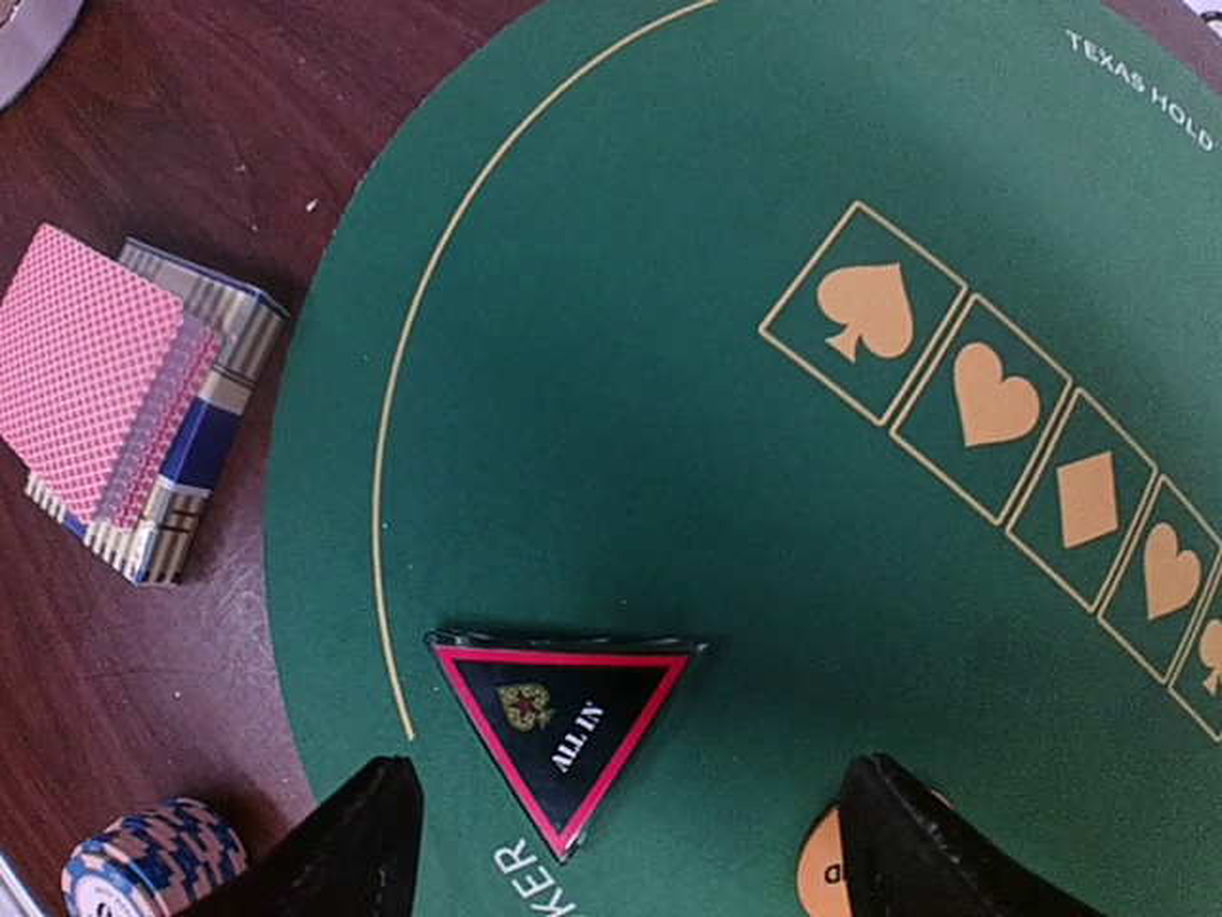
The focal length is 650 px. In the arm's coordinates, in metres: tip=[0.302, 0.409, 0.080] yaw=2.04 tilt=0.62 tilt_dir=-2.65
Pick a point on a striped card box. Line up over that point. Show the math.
Striped card box: at (146, 553)
Going straight down, the gripper lands at: (634, 729)
Gap right in the image ≈ -0.134 m
Gap up in the image ≈ 0.040 m
Image right, in the arm's axes = (cos(yaw), sin(yaw)) = (cos(2.04), sin(2.04)) = (-0.452, 0.892)
Image up, in the arm's axes = (-sin(yaw), cos(yaw)) = (-0.892, -0.452)
Move = gap right × image right + gap up × image up = -0.134 × (-0.452, 0.892) + 0.040 × (-0.892, -0.452) = (0.025, -0.138) m
New position = tip + move = (0.302, 0.409) + (0.025, -0.138) = (0.327, 0.271) m
Length of the move = √(0.025² + (-0.138)²) = 0.140 m
Lined up already (within 0.02 m)? 0.140 ≥ 0.02, so no
